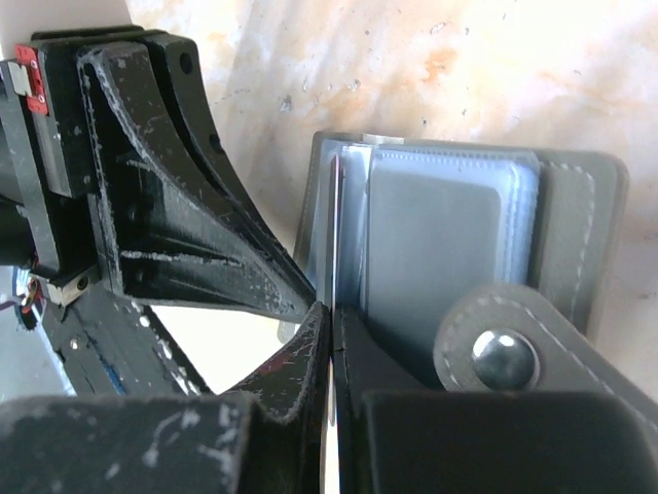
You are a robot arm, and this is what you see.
Camera distance of the spot at [453, 282] (cm)? Answer: ~10.6 centimetres
The spot at [480, 45] — depth (cm)? Answer: ~16.2 centimetres
In this image, which is closer: the spot at [0, 213] or the spot at [292, 288]? Answer: the spot at [292, 288]
Could you work out the distance between the spot at [0, 213] and the spot at [480, 45] (cm)? Answer: ~40.6 centimetres
What's the camera depth reading for the spot at [602, 142] (cm)? Answer: ~13.5 centimetres
Determine whether the spot at [529, 33] is positioned at a distance of less than 6.4 centimetres from the camera. Answer: no
Depth estimate for the spot at [575, 354], please. I need it in cm. Answer: ~7.3 centimetres
